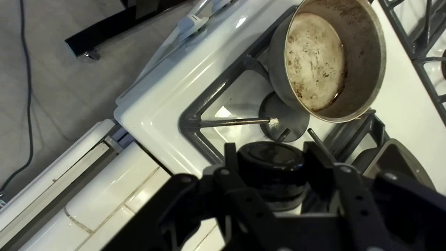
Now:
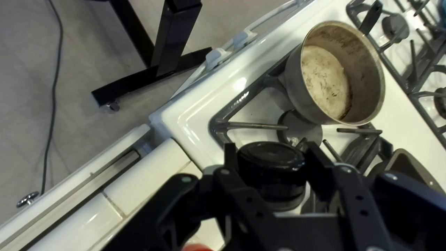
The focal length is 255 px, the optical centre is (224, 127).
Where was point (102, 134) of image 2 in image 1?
[85, 86]
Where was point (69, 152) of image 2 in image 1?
[54, 107]
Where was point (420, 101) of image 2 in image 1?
[425, 67]
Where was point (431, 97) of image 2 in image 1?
[438, 62]
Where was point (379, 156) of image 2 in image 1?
[369, 135]
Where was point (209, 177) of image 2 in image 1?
on the gripper
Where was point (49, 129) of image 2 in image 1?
[27, 83]
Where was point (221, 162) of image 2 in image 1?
[194, 163]
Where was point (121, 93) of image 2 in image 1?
[98, 40]
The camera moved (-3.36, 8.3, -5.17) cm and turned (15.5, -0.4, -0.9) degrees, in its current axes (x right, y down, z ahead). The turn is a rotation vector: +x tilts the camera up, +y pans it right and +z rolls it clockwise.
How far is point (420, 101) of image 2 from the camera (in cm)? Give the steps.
Same point in image 1: (425, 67)
Lens distortion: small
Without the rotation = (425, 67) rotated by (-15.5, 0.4, 0.9) degrees = (423, 140)
Shift in y = 140 - 101 = 39 px
Pixels from centre = 140 - 127 = 13 px
Depth = (focal length * move down - pixels from centre * move ahead) / shift = (255 * 8.3 - 13 * (-5.17)) / 39 = (2116.5 - (-67.21)) / 39 = 2183.71 / 39 = 56.0 cm
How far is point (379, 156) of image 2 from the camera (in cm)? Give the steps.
Same point in image 1: (369, 135)
Lens distortion: small
Without the rotation = (369, 135) rotated by (-15.5, 0.4, 0.9) degrees = (378, 209)
Shift in y = 209 - 156 = 53 px
Pixels from centre = 209 - 127 = 82 px
Depth = (focal length * move down - pixels from centre * move ahead) / shift = (255 * 8.3 - 82 * (-5.17)) / 53 = (2116.5 - (-423.94)) / 53 = 2540.44 / 53 = 47.9 cm
